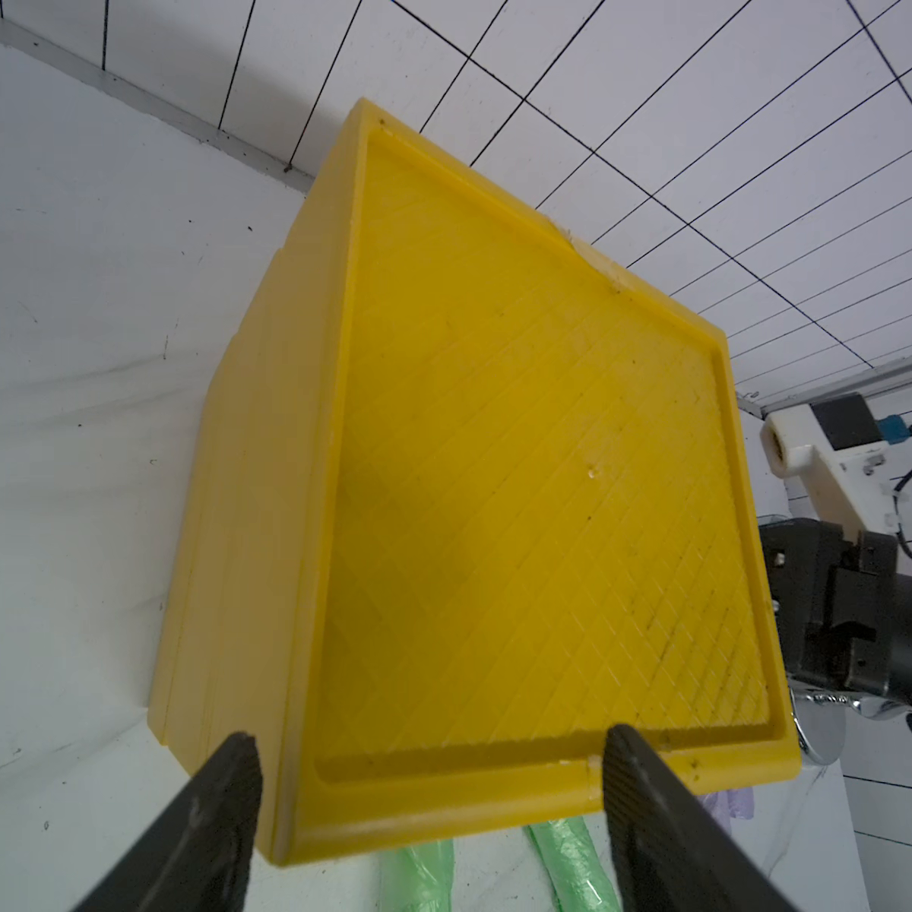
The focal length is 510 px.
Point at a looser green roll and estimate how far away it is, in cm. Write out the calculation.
Position in the image: (417, 872)
Edge pixels: (381, 875), (453, 875)
Size in the image = 453 - 381 = 72 px
True size ≈ 4.2 cm
Distance from the camera = focal length × true size / size in the image = 510 × 4.2 / 72 = 29.8 cm
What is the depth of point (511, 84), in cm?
37.6
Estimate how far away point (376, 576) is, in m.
0.12
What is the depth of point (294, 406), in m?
0.15
